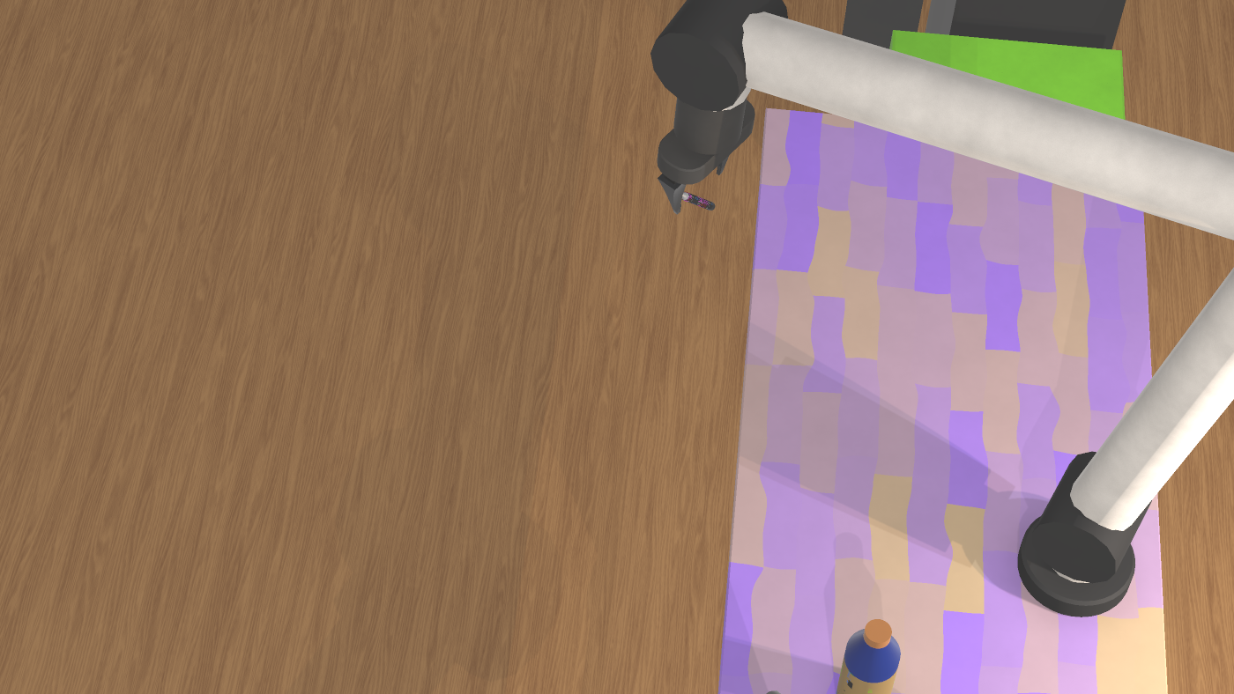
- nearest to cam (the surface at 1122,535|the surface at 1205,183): the surface at 1205,183
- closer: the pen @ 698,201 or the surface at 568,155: the pen @ 698,201
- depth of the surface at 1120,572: 2.73 meters
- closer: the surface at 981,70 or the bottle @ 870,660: the bottle @ 870,660
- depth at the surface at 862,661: 2.55 meters
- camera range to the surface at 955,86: 2.27 meters
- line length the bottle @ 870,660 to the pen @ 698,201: 0.55 meters
